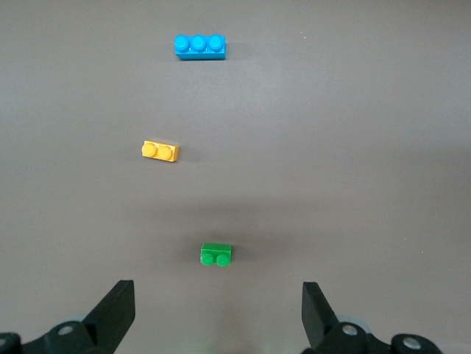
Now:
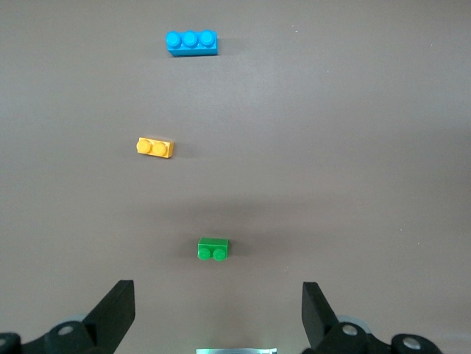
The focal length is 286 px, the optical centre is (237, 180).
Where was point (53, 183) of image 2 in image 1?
[56, 184]
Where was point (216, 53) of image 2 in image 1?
[224, 58]
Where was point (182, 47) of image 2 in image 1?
[190, 51]
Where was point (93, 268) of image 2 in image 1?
[94, 270]
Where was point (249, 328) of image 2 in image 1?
[250, 334]
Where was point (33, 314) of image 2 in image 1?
[32, 316]
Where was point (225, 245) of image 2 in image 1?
[228, 251]
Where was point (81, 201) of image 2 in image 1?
[84, 203]
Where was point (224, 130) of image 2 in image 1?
[229, 135]
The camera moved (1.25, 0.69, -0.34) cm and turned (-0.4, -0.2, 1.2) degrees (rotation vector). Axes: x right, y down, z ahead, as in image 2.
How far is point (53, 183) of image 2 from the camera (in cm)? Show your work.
Same point in image 1: (56, 184)
Lens distortion: small
With the camera's turn undone = (56, 184) rotated by (0.4, 0.2, -1.2) degrees = (58, 186)
Disparity in x = 58 - 53 = 5 px, too small to triangulate
Estimated depth ≈ 62.0 cm
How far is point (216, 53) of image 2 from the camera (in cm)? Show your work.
Same point in image 1: (224, 58)
Lens distortion: small
With the camera's turn undone = (224, 58) rotated by (0.4, 0.2, -1.2) degrees = (222, 56)
Disparity in x = 222 - 216 = 6 px, too small to triangulate
Estimated depth ≈ 57.1 cm
